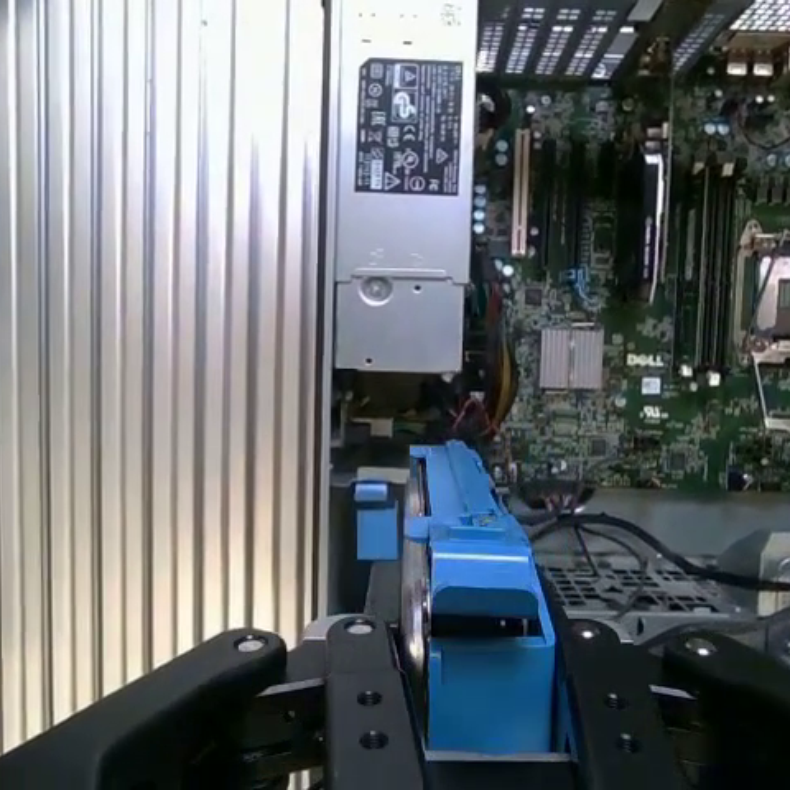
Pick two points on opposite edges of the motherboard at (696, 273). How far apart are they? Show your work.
Physical size ≈ 29.0 cm
Endpoints: (686, 489), (705, 80)
Size in pixels = √((705 − 686)² + (489 − 80)²) = 409 px
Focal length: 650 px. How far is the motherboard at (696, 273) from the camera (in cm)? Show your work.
Depth = focal length × physical size ÷ size in pixels = 650 × 29.0 ÷ 409 = 46.1 cm
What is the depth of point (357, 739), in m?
0.083
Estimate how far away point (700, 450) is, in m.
0.472
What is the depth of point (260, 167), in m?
0.479
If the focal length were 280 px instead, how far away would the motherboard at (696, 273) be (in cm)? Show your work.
Depth = focal length × physical size ÷ size in pixels = 280 × 29.0 ÷ 409 = 19.9 cm
